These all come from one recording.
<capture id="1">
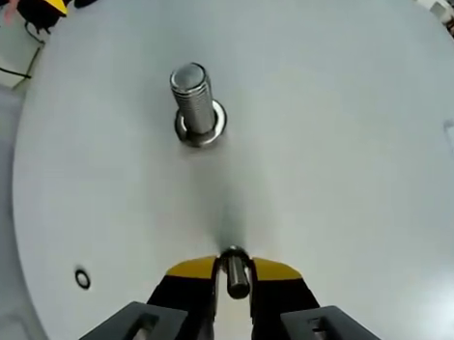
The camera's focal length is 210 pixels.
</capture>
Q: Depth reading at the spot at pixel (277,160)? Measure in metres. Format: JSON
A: {"value_m": 0.147}
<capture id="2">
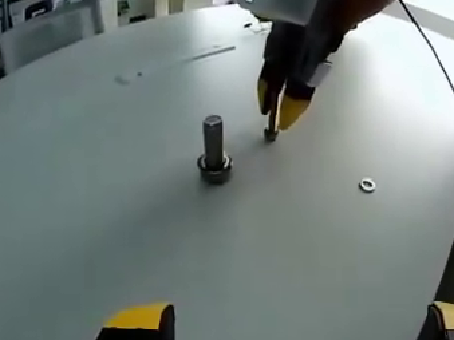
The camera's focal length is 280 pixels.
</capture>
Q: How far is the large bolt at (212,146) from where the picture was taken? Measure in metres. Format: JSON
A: {"value_m": 0.272}
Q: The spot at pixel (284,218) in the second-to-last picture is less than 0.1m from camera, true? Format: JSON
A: {"value": false}
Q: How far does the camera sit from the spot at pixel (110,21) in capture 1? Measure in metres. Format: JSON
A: {"value_m": 0.187}
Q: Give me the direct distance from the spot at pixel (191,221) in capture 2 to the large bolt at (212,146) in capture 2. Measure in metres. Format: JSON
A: {"value_m": 0.073}
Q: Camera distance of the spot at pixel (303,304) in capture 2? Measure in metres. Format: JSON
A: {"value_m": 0.190}
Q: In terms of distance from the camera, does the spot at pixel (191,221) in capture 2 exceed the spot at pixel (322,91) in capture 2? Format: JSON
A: {"value": false}
